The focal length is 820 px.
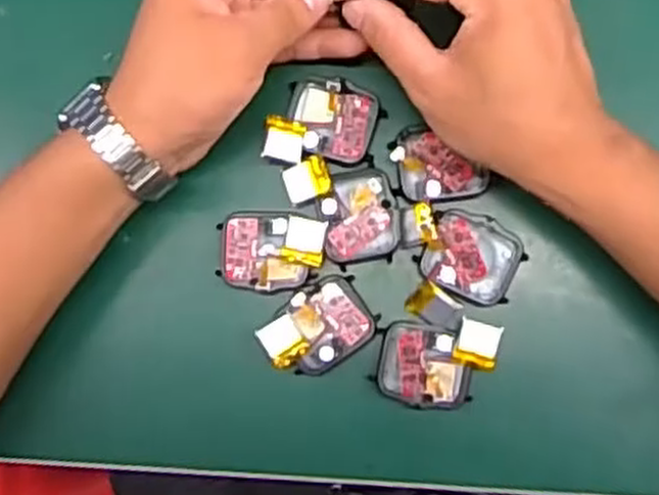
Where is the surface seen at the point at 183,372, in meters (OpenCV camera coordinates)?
(-0.073, 0.063, 0.409)

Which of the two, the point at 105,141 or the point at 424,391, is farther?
the point at 424,391

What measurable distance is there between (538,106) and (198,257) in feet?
0.587

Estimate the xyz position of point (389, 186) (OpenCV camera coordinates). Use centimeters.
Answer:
(2.9, -2.9, 39.4)

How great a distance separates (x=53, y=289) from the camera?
36.5 centimetres

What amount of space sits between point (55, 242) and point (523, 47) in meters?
0.211

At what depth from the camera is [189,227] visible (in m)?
0.404

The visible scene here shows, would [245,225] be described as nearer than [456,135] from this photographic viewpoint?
No

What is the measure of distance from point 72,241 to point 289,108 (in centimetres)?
12.1

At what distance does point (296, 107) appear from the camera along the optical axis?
401 millimetres

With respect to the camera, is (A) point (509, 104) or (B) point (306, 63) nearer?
(A) point (509, 104)

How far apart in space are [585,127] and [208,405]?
8.78 inches

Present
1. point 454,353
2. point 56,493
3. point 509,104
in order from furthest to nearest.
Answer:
point 56,493
point 454,353
point 509,104

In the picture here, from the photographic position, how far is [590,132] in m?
0.334

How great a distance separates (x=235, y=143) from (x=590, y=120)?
16.6 centimetres

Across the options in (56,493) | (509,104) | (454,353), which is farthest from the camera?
(56,493)

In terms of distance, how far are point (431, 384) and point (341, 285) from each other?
2.51 inches

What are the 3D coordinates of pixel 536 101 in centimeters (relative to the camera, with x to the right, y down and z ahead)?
(8.3, -5.9, 32.8)

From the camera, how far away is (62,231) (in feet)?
1.150

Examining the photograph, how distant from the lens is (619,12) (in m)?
0.410

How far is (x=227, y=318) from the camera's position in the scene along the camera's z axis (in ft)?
1.342

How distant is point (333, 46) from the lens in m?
0.387

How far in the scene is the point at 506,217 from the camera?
39.4 centimetres
